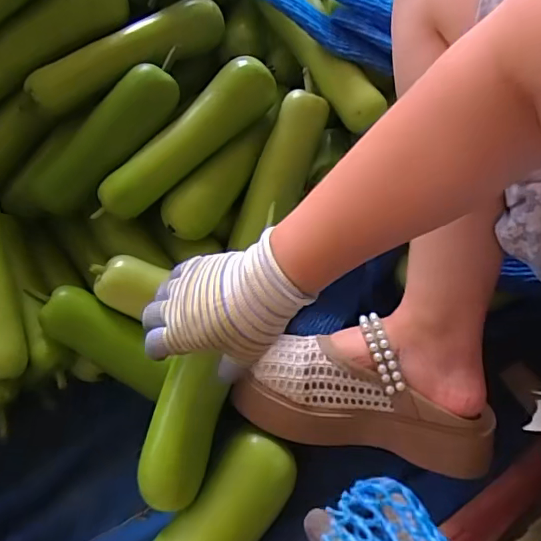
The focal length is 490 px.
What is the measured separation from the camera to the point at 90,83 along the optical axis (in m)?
0.523

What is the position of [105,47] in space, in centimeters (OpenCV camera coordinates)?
(-17.8, -24.1, 50.9)

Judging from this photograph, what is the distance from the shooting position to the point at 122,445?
0.553 m

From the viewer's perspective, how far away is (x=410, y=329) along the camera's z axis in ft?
1.526

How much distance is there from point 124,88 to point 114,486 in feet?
1.384

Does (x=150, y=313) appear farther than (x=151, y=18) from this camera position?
No

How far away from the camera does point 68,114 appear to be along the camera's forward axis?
1.723ft

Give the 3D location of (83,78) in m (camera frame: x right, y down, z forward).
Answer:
(-0.204, -0.210, 0.516)

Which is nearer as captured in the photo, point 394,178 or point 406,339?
point 394,178

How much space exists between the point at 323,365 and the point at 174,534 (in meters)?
0.201

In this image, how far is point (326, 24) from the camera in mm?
524

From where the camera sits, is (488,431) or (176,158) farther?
(176,158)

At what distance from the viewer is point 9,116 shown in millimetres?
513

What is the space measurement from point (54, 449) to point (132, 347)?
15.6 centimetres

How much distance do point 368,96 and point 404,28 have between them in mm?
159

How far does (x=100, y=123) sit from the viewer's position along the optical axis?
517mm

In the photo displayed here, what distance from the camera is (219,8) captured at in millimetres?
568

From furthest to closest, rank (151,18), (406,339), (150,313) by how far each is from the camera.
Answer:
(151,18) > (406,339) > (150,313)

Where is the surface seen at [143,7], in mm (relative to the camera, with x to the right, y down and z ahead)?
(-154, -318, 570)

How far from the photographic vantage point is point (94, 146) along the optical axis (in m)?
0.526

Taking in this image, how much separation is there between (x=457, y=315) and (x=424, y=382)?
69mm

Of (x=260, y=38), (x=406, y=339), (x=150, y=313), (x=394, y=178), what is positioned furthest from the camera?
(x=260, y=38)

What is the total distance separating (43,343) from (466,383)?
1.354 feet
